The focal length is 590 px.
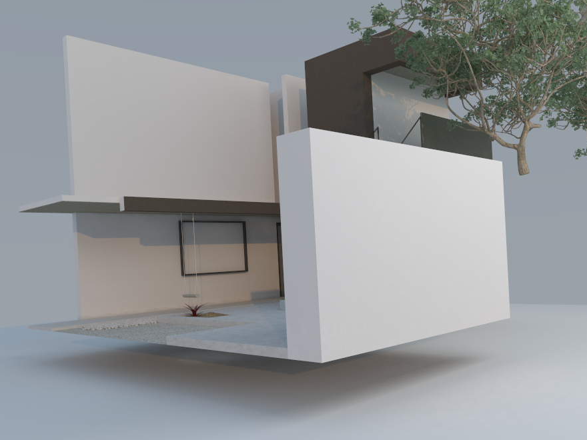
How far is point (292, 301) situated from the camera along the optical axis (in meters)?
6.11

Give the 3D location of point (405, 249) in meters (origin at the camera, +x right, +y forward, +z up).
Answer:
(1.33, 6.97, -0.35)

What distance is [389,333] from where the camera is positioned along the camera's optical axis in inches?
261

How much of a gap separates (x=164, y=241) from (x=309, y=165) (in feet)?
26.9

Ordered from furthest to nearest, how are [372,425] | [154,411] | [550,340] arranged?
1. [550,340]
2. [154,411]
3. [372,425]

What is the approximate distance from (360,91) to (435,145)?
206 centimetres

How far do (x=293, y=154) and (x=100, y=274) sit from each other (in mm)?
7603

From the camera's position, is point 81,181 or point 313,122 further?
point 313,122

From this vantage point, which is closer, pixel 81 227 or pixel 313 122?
pixel 81 227

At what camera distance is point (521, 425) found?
18.0 ft

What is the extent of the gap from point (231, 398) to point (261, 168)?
9288 millimetres

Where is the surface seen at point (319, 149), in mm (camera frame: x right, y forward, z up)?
(261, 6038, 717)

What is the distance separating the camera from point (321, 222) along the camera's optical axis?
5.97 metres

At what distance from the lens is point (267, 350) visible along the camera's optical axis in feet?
20.9

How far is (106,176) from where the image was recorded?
12.6m

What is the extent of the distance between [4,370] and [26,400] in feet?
9.87

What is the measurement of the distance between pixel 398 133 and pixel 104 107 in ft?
21.9

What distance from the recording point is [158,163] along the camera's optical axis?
13.6 metres

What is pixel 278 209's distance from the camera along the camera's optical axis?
13376mm

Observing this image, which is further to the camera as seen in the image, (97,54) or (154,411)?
(97,54)

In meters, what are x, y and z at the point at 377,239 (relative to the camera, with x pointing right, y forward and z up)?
(0.94, 6.60, -0.22)

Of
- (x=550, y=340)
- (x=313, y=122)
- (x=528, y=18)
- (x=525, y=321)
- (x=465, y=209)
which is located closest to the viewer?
(x=465, y=209)

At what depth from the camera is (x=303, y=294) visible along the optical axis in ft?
19.7
